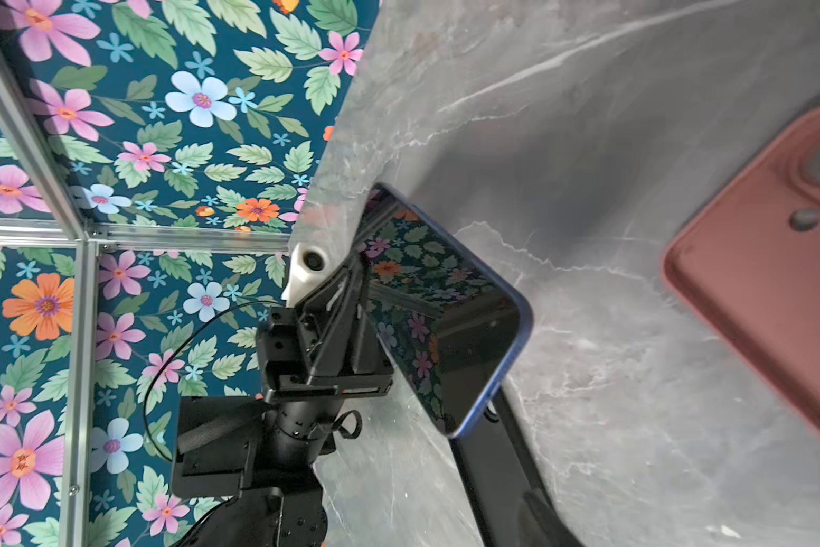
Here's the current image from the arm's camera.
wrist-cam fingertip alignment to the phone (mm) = 34 to the right / 8 up
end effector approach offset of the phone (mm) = 84
